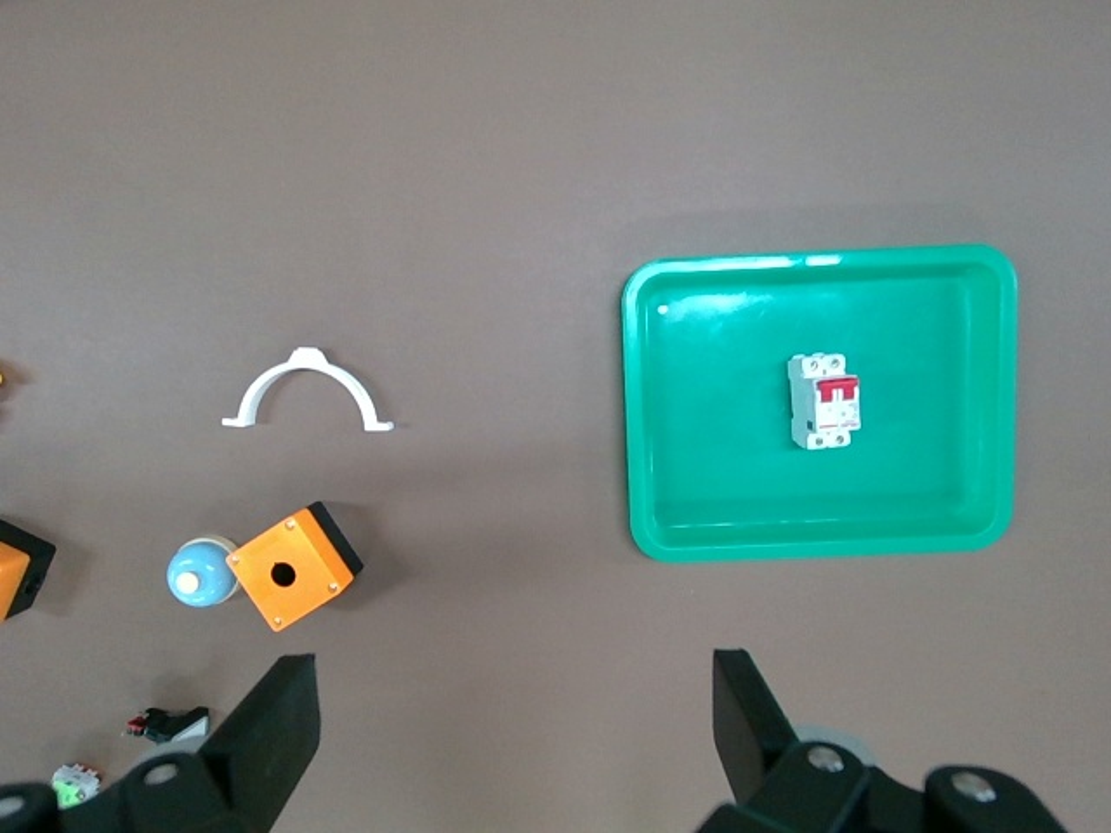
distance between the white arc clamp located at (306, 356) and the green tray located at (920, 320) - 544 mm
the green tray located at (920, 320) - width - 328 mm
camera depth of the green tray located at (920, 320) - 588 mm
